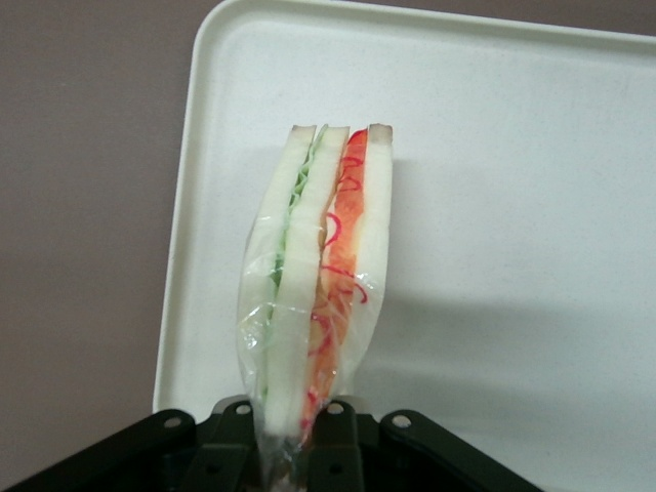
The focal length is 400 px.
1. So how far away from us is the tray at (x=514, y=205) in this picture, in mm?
about 219 mm
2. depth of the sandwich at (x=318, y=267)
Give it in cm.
about 15.1 cm
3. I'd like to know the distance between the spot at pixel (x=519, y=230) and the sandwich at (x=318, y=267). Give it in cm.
about 13.0 cm
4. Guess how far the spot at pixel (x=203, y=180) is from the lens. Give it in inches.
about 9.0 in
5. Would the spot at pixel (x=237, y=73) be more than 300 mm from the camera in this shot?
no
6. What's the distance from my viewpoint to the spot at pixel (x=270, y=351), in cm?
about 13.6 cm
